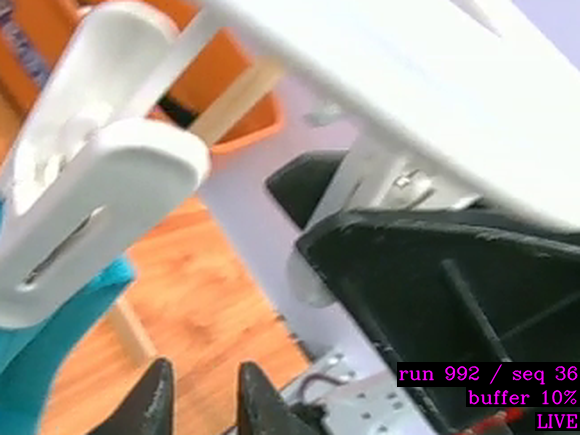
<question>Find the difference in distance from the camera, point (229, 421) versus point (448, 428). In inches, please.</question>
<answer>About 22.3 inches</answer>
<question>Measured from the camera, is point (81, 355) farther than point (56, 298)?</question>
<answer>Yes</answer>
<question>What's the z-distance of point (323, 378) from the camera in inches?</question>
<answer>About 34.8 inches</answer>
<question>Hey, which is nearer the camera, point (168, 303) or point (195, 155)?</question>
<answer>Point (195, 155)</answer>
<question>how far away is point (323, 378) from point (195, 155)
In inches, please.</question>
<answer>About 32.6 inches</answer>
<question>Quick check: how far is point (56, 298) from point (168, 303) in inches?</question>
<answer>About 27.4 inches</answer>
